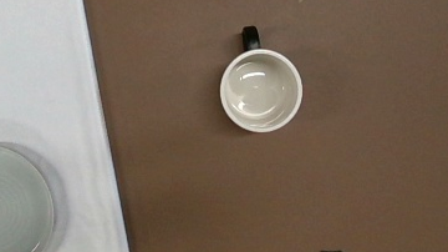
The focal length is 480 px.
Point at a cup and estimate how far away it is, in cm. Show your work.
Location: (260, 84)
Opposite edges: (245, 127), (277, 53)
Apparent size = sqrt((277 - 245)**2 + (127 - 53)**2) = 81 px
Real size ~ 10.8 cm
Distance from the camera = focal length * real size / apparent size = 480 * 10.8 / 81 = 64.0 cm
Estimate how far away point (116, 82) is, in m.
0.646
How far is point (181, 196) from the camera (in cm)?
64.9
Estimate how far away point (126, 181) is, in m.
0.650
